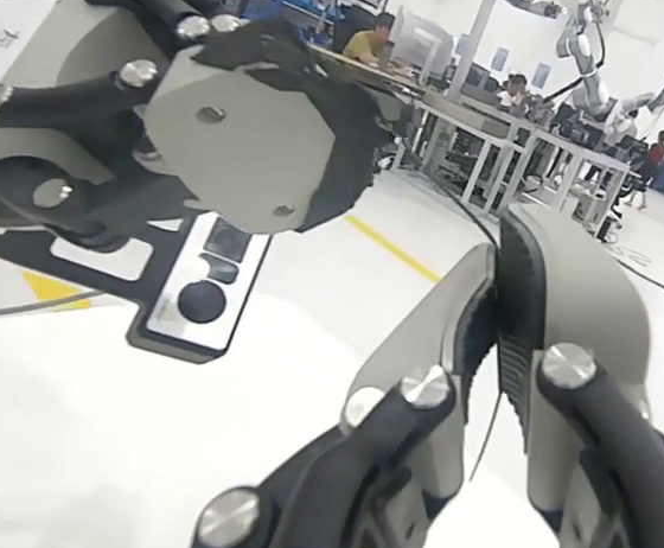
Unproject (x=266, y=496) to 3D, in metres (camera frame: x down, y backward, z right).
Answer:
(0.028, -0.076, -0.007)

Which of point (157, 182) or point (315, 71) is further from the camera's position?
point (157, 182)

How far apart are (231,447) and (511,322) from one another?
1.180 ft

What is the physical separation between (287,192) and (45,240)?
0.13 m

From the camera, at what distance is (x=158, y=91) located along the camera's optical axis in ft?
0.42

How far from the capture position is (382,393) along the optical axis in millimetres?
87

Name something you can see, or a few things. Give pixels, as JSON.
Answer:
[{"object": "strand", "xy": [490, 427]}]

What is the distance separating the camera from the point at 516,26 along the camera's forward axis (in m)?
4.33

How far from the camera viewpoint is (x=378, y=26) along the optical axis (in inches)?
164.32

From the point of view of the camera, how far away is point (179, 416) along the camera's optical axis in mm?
449

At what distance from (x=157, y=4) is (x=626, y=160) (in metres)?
4.33

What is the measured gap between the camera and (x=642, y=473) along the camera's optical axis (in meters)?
0.06

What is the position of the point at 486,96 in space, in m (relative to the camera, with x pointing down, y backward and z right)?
(-1.424, -3.992, 1.233)

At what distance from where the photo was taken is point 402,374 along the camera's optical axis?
0.297ft

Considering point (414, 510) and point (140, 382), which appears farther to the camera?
point (140, 382)

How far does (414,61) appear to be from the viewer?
13.517ft

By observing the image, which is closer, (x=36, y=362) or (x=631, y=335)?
(x=631, y=335)

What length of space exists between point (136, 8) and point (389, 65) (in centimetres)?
428.1
